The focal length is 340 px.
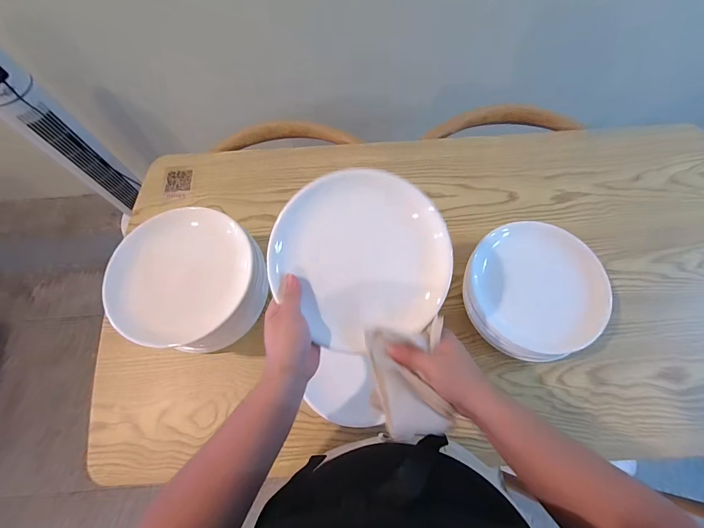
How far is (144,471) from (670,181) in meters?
1.049

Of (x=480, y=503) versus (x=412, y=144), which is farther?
(x=412, y=144)

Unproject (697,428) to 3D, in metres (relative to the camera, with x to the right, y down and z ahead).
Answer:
(0.505, 0.240, 0.494)

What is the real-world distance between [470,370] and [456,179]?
0.445m

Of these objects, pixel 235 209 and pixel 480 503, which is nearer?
pixel 480 503

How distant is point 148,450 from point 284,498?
0.253m

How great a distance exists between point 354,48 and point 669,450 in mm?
1526

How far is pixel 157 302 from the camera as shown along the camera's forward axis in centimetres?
49.1

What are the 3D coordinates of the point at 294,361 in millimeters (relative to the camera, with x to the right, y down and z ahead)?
(-58, 99, 341)

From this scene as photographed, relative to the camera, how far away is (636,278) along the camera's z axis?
573mm

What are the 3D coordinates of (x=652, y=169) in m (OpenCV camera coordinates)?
(0.566, -0.178, 0.635)

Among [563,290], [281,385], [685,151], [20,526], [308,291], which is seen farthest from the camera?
[20,526]

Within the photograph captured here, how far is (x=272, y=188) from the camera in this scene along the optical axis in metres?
0.689

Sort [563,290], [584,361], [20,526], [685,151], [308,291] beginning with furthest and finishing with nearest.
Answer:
[20,526] > [685,151] > [584,361] > [563,290] > [308,291]

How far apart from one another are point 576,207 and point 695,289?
0.223 m

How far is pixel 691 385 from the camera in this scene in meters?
0.517

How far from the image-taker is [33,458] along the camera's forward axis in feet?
3.619

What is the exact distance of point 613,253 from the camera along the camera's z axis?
595 mm

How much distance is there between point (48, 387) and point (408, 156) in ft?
5.064

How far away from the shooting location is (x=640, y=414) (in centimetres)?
50.3

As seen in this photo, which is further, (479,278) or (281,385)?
(479,278)

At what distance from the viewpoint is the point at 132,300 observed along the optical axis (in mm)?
478

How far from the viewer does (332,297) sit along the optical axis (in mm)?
382
